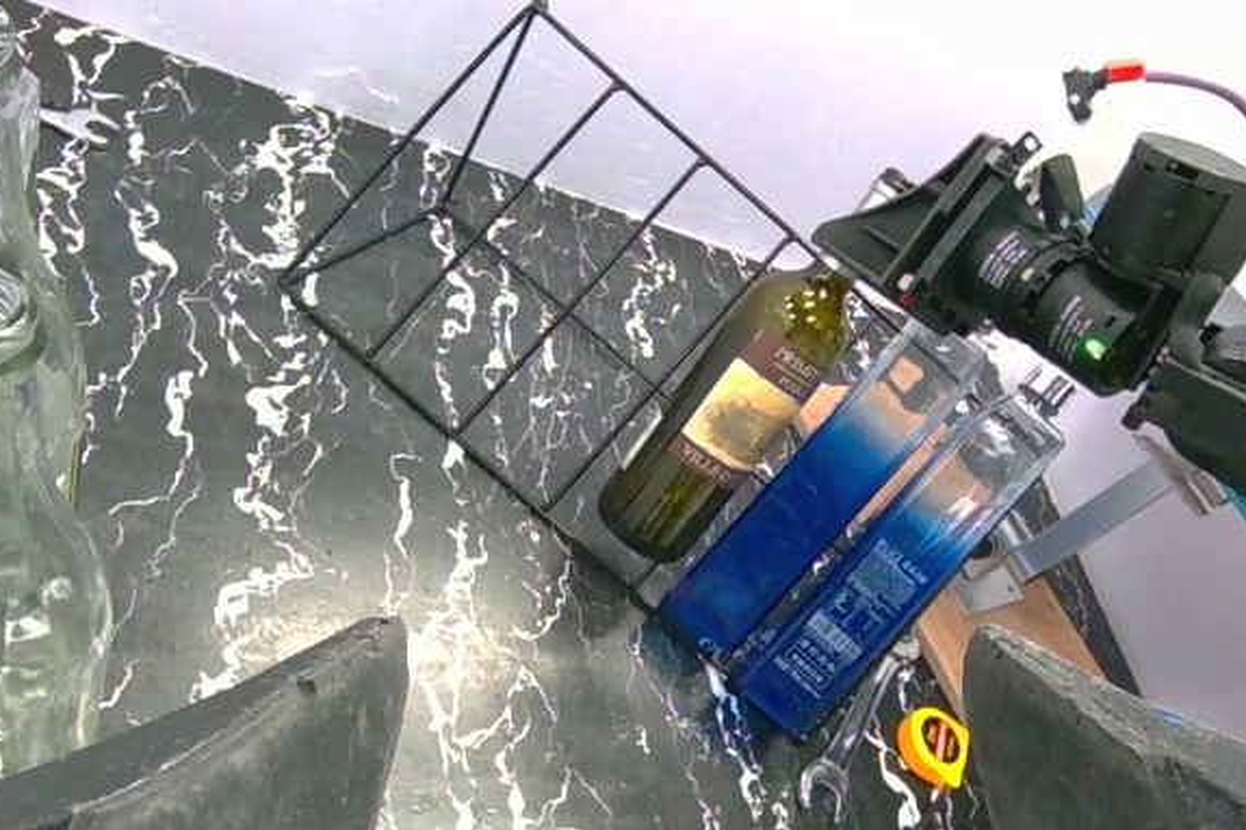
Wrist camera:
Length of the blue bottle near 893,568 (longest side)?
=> 11.3 in
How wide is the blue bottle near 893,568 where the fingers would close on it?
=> 2.6 in
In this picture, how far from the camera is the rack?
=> 32.0 in
